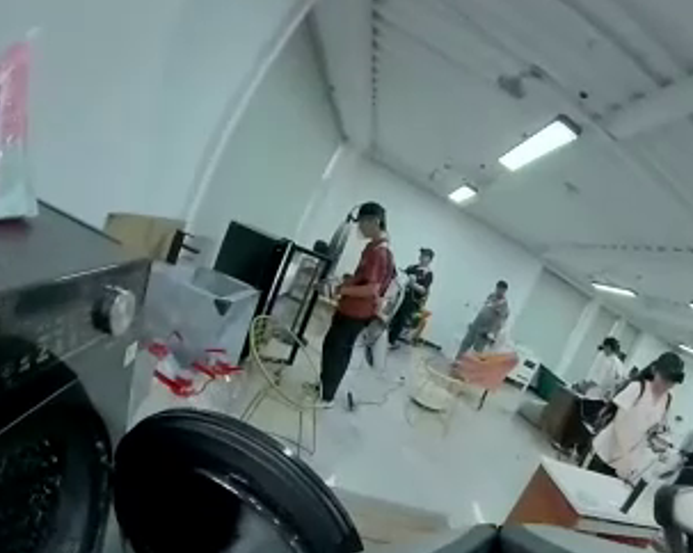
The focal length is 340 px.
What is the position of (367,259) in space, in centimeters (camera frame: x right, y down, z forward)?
(14.4, -12.5, 259.6)

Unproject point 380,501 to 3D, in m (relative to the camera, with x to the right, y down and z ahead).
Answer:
(0.110, 1.224, 1.678)

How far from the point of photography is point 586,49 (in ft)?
5.249

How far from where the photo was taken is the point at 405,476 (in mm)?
2034

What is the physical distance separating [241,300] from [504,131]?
2847mm

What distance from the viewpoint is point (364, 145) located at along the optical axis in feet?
18.057

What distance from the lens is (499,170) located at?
3.996 m

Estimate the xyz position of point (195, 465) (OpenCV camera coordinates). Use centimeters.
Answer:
(-23.0, 24.7, 46.3)

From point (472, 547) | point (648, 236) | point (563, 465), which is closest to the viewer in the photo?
point (472, 547)

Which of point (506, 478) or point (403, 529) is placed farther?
point (506, 478)

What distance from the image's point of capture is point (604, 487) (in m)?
1.027

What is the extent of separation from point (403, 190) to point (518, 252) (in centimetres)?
196.7

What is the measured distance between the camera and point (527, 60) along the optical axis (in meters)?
2.072

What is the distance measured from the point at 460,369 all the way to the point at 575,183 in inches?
99.22

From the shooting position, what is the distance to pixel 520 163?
2983 mm

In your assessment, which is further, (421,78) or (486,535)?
(421,78)

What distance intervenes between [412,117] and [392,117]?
368 mm

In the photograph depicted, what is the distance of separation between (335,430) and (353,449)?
234 mm

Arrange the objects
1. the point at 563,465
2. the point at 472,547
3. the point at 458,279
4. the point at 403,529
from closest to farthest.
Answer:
the point at 472,547
the point at 563,465
the point at 403,529
the point at 458,279

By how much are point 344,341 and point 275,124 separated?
185.1cm

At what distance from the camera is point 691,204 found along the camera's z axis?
1.889 m

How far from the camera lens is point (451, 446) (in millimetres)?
2652

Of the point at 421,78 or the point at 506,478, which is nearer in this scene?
the point at 506,478
